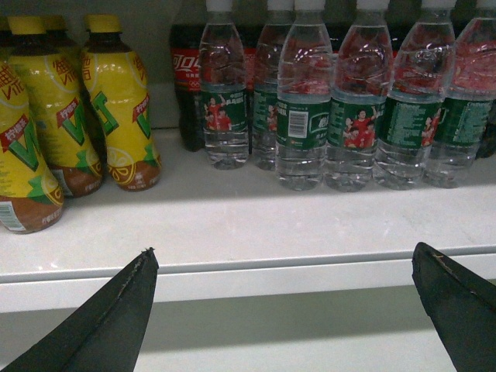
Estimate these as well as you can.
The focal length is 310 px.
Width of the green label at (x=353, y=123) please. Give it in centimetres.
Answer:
5.3 cm
